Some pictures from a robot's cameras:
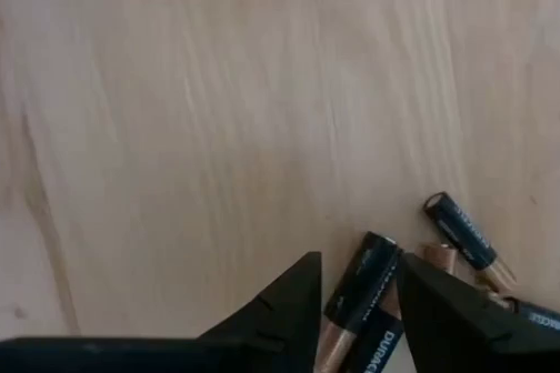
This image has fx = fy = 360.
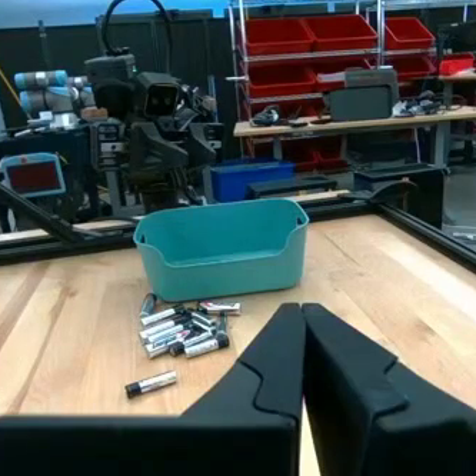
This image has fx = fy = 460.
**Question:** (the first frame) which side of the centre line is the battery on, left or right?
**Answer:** right

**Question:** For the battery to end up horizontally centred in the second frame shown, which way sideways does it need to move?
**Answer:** right

